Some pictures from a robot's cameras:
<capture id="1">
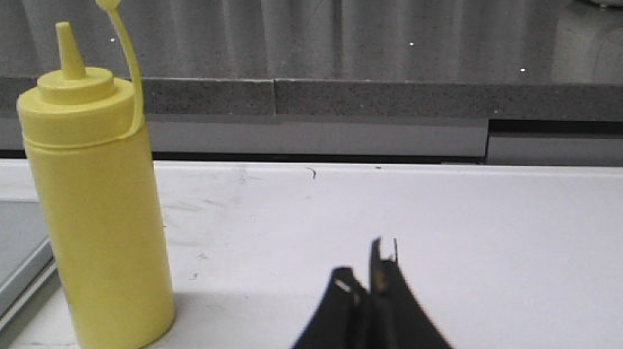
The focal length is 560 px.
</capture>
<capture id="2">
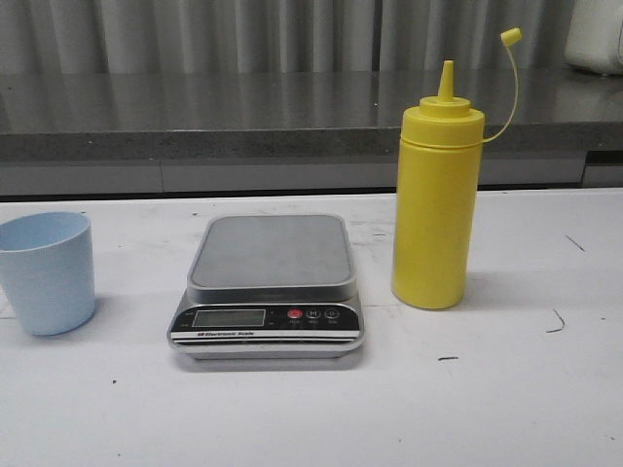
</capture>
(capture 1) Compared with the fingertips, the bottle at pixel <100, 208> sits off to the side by 14 cm left.
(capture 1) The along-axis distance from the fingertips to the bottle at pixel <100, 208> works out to 18 cm.
